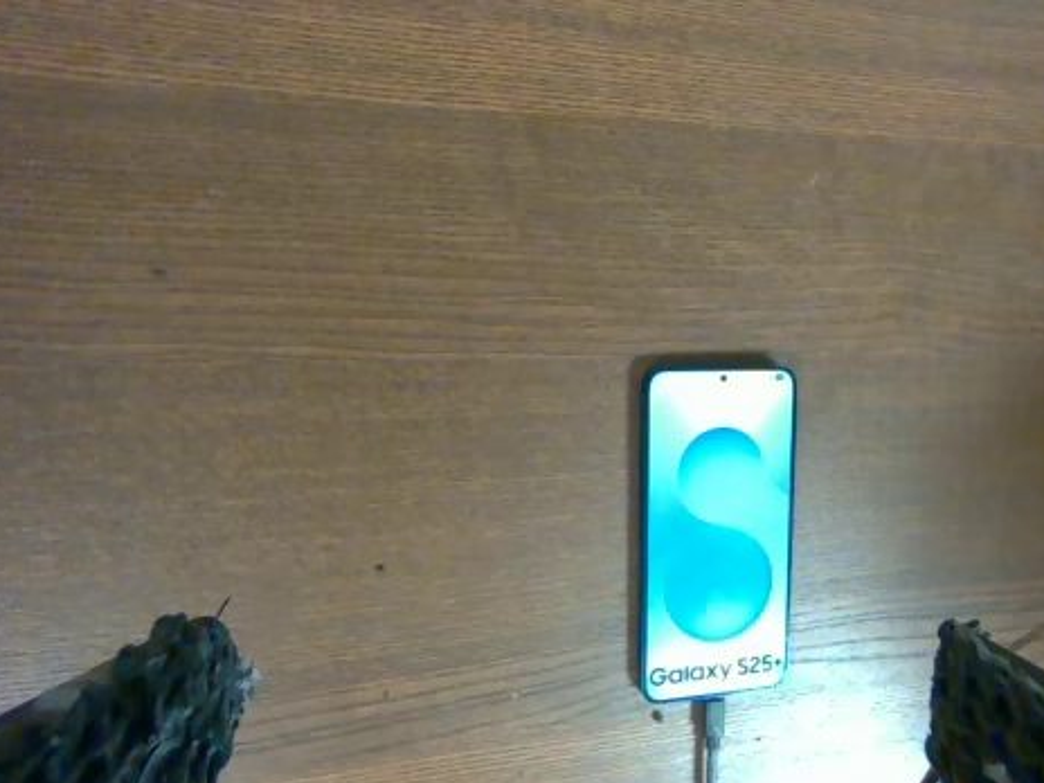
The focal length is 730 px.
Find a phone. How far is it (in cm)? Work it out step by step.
Position in the image: (721, 412)
Opposite edges: (714, 693), (720, 369)
Span in pixels = √((720 − 714)² + (693 − 369)²) = 324 px
Real span ≈ 15.6 cm
Distance from the camera = focal length × real span ÷ span in pixels = 730 × 15.6 ÷ 324 = 35.1 cm
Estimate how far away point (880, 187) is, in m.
0.362
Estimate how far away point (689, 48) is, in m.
0.328
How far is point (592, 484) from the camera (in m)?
0.333
